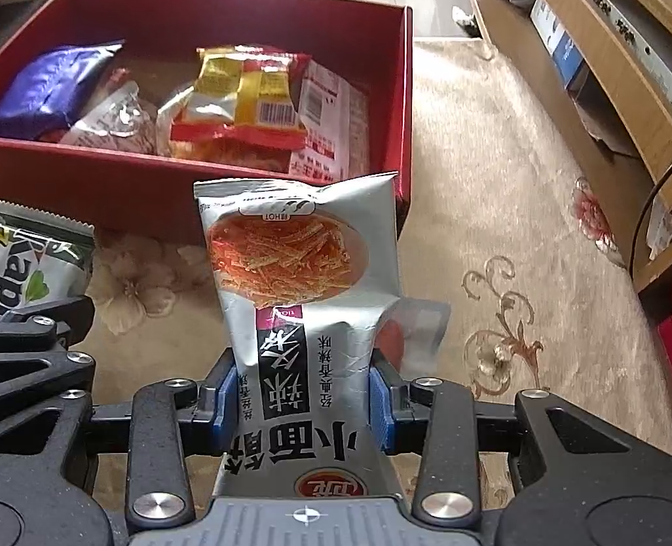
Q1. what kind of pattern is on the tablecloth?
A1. it has a floral pattern with flowers and curling vines.

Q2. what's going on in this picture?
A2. a robot gripper is holding a snack packet over a table, with a box of other packaged snacks behind it.

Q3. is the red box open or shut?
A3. the red box is open at the top.

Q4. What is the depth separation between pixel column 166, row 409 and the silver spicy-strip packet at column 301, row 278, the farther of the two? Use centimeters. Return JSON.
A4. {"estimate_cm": 4.6}

